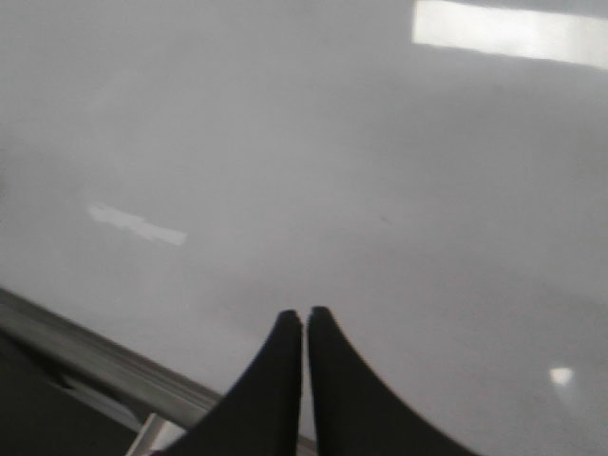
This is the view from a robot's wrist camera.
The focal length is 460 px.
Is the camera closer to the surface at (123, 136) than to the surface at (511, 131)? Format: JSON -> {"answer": false}
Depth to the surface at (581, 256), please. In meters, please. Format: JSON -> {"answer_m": 0.168}
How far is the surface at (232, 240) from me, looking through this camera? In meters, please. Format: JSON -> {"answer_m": 0.212}
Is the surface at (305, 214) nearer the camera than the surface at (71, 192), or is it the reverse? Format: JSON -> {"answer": "surface at (305, 214)"}
